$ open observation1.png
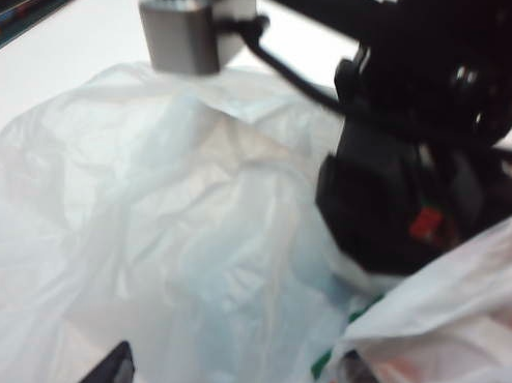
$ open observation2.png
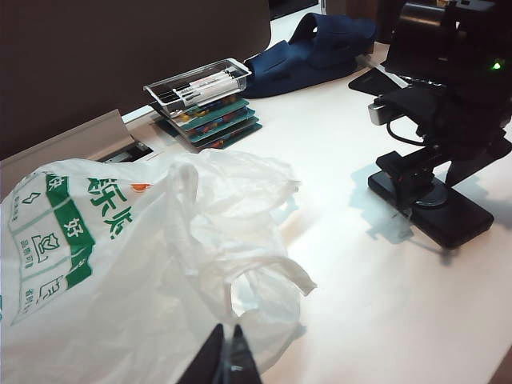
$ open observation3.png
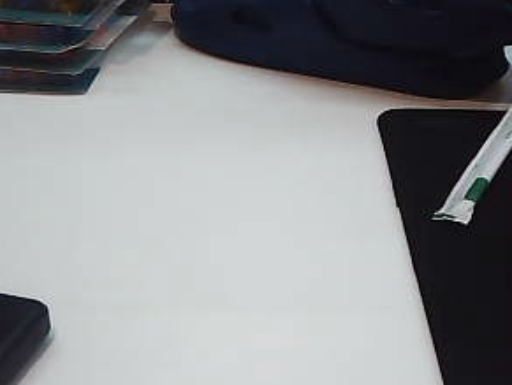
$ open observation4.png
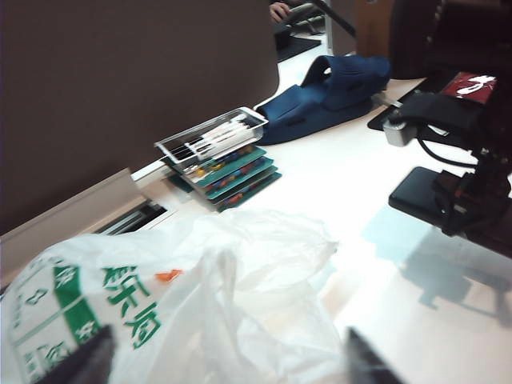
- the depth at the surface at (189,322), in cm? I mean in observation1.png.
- I'd estimate 21.9 cm.
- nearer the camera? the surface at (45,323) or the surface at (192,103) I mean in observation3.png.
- The surface at (45,323) is nearer.
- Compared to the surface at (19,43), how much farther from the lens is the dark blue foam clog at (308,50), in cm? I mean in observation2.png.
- 17.9 cm farther.
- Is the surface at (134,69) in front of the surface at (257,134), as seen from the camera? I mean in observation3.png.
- Nope
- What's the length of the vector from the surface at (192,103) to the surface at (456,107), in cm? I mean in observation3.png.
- Approximately 17.9 cm.
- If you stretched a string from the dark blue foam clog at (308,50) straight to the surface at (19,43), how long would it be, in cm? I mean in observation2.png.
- They're about 49.2 cm apart.
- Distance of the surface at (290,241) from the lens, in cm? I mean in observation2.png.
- The depth is 44.4 cm.
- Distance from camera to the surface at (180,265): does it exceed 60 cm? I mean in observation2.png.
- Nope
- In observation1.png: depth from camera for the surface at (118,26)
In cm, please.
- I'd say 37.4 cm.
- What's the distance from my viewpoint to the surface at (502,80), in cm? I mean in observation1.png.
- Approximately 13.0 cm.
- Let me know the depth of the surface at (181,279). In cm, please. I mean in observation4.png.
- Roughly 25.0 cm from the viewpoint.
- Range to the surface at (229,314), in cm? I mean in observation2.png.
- It's about 24.6 cm away.
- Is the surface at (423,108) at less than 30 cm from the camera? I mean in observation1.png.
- Yep
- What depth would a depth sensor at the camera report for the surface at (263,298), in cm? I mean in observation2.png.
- Somewhere near 33.6 cm.
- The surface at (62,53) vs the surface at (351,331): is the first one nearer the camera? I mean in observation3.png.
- Nope
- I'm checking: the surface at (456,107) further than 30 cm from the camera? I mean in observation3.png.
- Yep
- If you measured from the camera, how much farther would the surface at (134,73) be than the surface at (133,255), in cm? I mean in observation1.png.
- About 10.3 cm further away.
